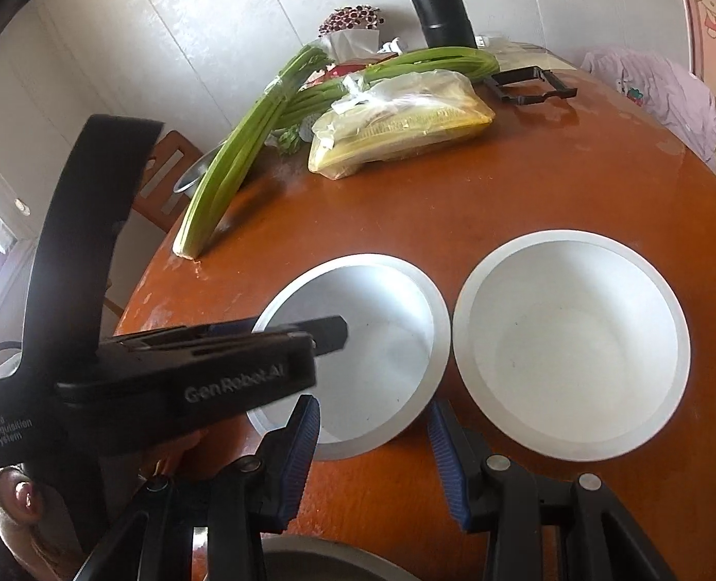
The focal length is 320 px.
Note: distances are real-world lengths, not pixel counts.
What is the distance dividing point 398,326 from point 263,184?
37.8cm

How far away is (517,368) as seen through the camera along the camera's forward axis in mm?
148

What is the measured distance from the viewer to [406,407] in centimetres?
10.5

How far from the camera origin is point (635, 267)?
106 millimetres

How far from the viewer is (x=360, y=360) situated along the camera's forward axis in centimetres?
17.1

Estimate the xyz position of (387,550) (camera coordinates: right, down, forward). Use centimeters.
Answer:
(1.3, 13.0, 11.9)

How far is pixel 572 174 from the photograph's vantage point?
229mm

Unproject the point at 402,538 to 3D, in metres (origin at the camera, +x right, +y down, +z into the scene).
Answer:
(0.021, 0.122, 0.121)

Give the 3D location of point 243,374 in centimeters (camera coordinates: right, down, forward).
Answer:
(-3.4, 2.4, 8.7)

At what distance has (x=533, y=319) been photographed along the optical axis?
0.157 metres

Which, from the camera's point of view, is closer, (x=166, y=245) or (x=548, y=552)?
(x=548, y=552)

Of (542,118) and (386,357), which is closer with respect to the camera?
(386,357)

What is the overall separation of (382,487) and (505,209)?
8.62 inches

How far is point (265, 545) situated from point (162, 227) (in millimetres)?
1127

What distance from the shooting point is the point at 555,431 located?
121 mm

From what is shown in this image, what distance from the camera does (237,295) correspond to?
297mm

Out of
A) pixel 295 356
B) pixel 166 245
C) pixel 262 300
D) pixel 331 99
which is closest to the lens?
pixel 295 356

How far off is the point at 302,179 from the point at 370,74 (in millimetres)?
207

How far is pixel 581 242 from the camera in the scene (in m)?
0.125

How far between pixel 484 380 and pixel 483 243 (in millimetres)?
137

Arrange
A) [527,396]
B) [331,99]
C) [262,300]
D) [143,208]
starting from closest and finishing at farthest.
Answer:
[527,396] < [262,300] < [331,99] < [143,208]

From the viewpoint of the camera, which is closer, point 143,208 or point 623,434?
point 623,434

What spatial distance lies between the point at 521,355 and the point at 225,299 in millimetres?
270
